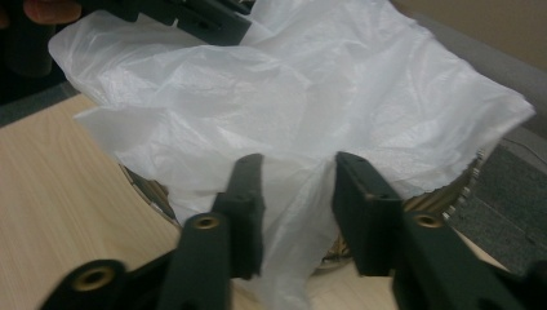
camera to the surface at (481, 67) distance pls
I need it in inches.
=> 63.7 in.
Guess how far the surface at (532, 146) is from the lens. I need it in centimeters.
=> 129.5 cm.
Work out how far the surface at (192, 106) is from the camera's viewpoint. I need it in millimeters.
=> 151 mm.
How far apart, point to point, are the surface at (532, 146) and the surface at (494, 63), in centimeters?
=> 62.1 cm.
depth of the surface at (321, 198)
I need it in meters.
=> 0.105 m.
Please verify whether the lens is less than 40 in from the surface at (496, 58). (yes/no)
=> No.
